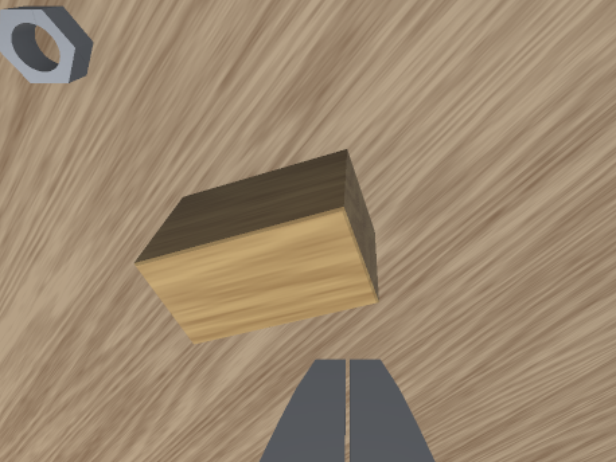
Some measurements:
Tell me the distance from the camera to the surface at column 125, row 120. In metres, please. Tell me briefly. Looks like 0.149 meters.
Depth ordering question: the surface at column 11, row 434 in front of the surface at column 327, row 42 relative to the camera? no
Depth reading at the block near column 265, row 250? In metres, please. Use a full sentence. The camera is 0.120 meters from the block near column 265, row 250.
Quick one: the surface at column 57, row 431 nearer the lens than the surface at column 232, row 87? no
